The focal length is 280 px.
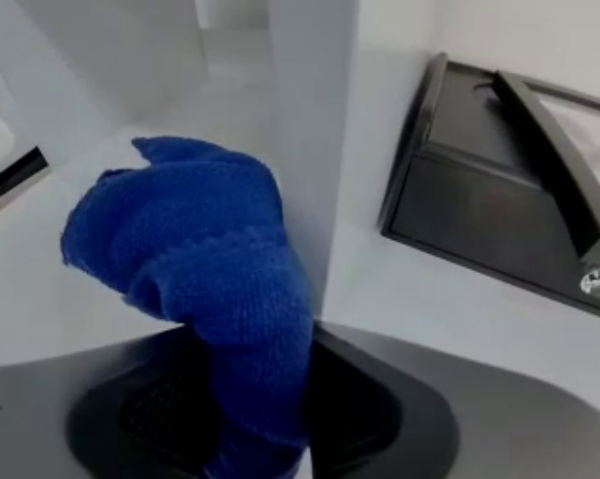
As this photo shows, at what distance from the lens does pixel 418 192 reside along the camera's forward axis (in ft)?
0.46

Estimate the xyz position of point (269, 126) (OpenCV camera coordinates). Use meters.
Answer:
(-0.027, -0.103, 0.244)

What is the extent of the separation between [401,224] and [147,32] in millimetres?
302

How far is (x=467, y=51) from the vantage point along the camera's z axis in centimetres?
20.0

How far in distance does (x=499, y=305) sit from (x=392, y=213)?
83mm

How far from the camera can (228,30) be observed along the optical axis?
10.43 inches

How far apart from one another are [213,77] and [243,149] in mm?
169

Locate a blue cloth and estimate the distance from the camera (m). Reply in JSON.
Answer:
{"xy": [215, 260], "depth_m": 0.075}

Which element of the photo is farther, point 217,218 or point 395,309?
point 395,309

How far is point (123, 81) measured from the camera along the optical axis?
0.741ft

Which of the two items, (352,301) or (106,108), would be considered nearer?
(352,301)

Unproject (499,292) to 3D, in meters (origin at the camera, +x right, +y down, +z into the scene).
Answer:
(0.117, 0.034, 0.153)

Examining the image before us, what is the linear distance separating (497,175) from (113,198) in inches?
6.12

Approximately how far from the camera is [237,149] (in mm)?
225

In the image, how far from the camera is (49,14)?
13.3cm

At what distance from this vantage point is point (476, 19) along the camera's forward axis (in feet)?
0.58

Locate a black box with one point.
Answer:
(570,211)

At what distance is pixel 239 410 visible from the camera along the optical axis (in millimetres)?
88

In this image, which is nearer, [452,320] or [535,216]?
[535,216]
